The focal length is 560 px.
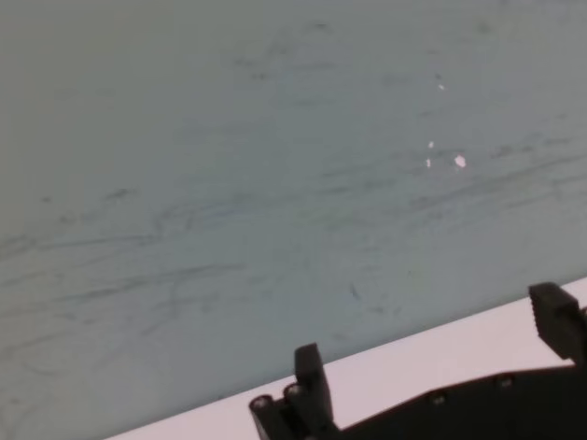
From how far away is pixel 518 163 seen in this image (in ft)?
1.460

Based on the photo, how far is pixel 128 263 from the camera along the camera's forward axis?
1.252 ft

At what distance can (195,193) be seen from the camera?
15.18 inches

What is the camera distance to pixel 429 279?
44.1 cm

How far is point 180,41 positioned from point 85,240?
14.4 cm

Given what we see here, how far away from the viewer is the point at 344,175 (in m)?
0.410

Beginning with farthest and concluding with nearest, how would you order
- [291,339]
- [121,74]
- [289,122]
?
[291,339] → [289,122] → [121,74]

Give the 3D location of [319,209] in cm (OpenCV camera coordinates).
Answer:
(1.9, -0.8, 41.0)

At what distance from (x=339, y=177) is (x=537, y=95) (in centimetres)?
17.2

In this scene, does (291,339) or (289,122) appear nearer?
(289,122)

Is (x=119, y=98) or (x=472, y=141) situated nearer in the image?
(x=119, y=98)

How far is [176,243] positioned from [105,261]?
0.155ft

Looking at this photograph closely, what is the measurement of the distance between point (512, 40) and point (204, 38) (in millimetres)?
230

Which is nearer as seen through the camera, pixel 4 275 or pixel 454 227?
pixel 4 275

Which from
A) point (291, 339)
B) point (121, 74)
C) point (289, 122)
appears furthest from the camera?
point (291, 339)

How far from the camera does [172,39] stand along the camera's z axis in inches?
14.38

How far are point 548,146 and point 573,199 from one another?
0.052m

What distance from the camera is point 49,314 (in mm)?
374

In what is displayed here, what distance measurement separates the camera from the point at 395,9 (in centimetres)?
39.9

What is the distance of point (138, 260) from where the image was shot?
38.3cm

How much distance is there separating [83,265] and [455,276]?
0.278 metres

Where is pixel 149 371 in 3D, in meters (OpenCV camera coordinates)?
(-0.101, 0.107, 0.397)

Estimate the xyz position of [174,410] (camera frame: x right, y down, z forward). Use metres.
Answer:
(-0.086, 0.137, 0.405)
